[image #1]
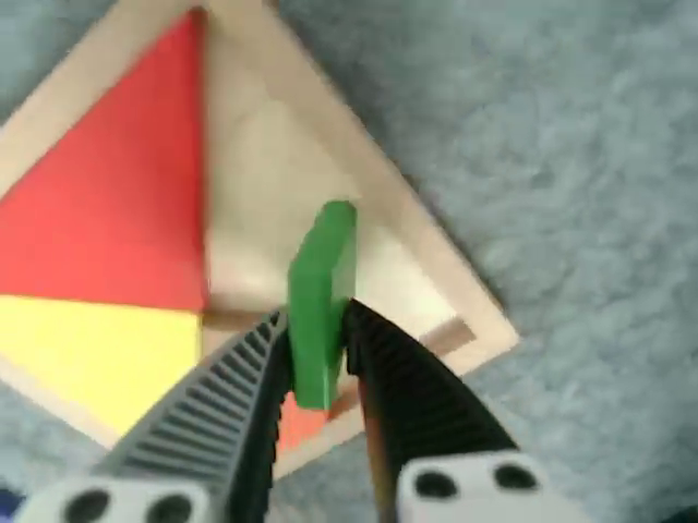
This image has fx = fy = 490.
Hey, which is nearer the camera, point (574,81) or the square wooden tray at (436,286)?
Point (574,81).
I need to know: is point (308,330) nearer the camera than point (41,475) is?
Yes.
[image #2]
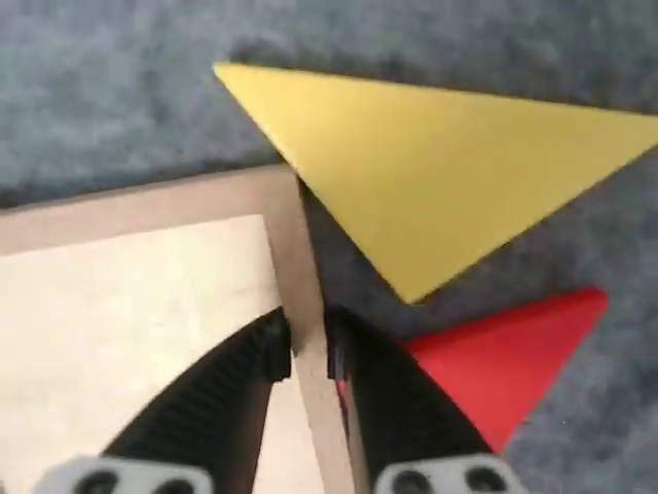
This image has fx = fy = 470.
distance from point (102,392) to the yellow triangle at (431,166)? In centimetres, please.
11.2 cm.
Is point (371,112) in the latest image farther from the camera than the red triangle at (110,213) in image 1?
No.
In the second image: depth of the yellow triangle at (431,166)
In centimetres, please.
9.6 cm.
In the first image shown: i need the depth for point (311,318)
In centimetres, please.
10.1 cm.
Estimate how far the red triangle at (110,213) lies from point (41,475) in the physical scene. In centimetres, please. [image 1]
12.3 cm.
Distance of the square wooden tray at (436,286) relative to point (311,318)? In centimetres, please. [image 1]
4.2 cm.
